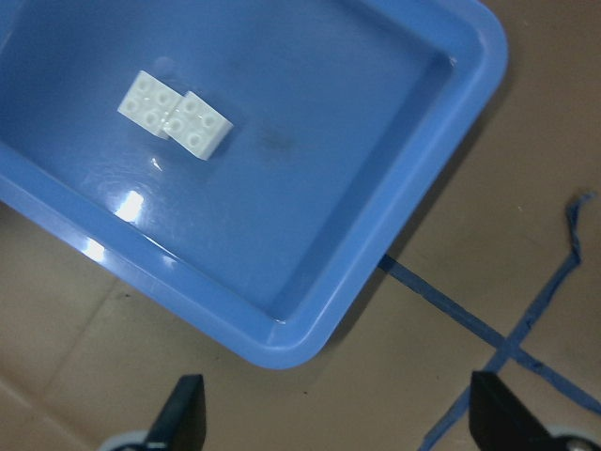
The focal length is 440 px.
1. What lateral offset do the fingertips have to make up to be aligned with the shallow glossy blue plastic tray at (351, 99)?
For the shallow glossy blue plastic tray: 2.1 centimeters to the right.
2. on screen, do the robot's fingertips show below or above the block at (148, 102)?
In the image, the robot's fingertips are below the block at (148, 102).
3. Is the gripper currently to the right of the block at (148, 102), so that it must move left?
yep
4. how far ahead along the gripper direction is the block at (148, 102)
The block at (148, 102) is 14.6 centimeters ahead.
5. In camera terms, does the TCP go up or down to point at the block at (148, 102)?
Go up.
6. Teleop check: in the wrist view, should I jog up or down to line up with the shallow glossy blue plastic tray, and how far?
Jog 12.8 centimeters up.
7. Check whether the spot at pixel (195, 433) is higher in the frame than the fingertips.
Nope.
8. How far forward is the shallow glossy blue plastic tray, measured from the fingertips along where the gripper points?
Close to 15.5 centimeters.
